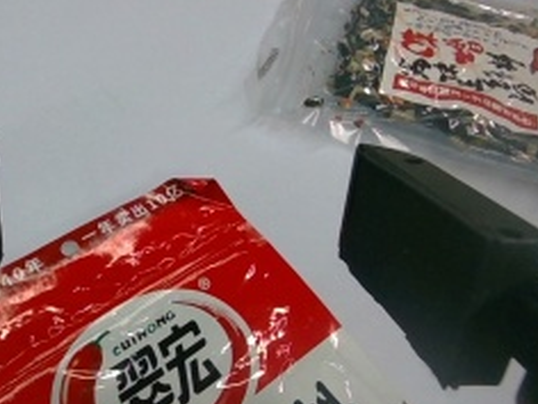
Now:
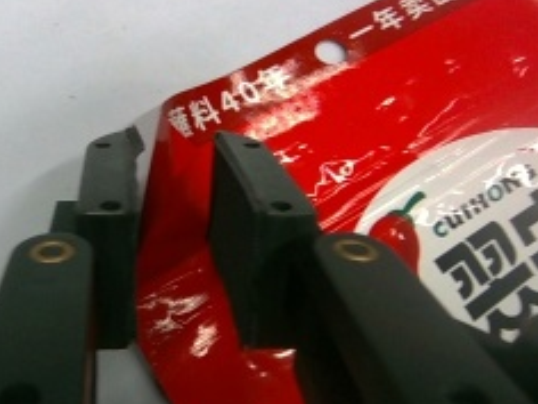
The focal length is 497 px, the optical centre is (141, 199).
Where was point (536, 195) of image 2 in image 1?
[174, 328]
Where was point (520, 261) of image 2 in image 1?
[159, 366]
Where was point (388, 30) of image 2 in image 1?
[105, 234]
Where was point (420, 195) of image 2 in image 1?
[107, 332]
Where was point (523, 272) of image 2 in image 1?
[158, 373]
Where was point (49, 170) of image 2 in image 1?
out of view
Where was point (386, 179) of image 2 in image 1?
[89, 323]
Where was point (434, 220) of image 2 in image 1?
[113, 346]
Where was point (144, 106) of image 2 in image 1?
out of view
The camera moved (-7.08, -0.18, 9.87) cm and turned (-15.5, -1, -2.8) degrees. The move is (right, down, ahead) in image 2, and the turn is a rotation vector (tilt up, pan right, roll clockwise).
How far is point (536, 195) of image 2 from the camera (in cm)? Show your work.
Match in image 1: (174, 328)
Lens distortion: too large to triangulate
Estimated depth ~ 10.7 cm
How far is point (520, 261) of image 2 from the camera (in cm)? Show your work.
Match in image 1: (159, 366)
Lens distortion: small
With the camera's turn undone = (159, 366) rotated by (15.5, 1, 2.8) degrees = (162, 227)
Shift in x = 162 - 520 = -358 px
Pixels from centre = 162 - 141 = 21 px
Depth = (focal length * move right - pixels from centre * move ahead) / shift = (497 * (-7.08) - 21 * 9.87) / (-358) = (-3518.76 - 207.27) / (-358) = -3726.03 / (-358) = 10.4 cm
